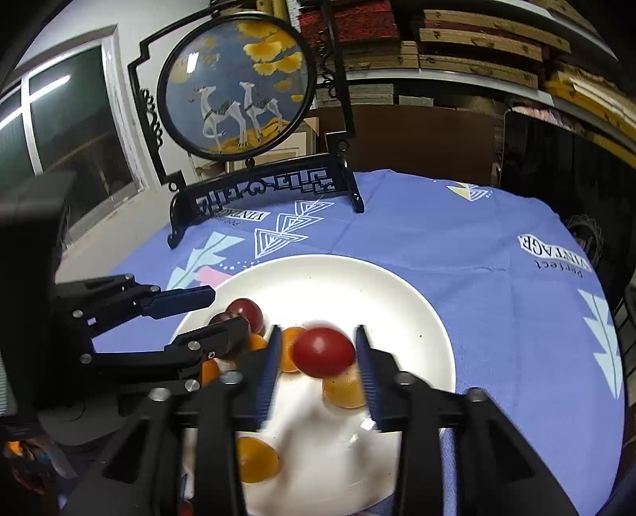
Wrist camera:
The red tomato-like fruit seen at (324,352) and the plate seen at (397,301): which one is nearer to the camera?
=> the red tomato-like fruit
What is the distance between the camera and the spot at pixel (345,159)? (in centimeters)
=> 41.6 centimeters
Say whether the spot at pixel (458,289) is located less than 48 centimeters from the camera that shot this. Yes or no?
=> yes
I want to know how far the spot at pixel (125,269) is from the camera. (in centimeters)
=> 39.9 centimeters
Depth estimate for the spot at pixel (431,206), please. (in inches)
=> 15.7 inches
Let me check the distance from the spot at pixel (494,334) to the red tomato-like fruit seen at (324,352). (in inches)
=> 7.8 inches
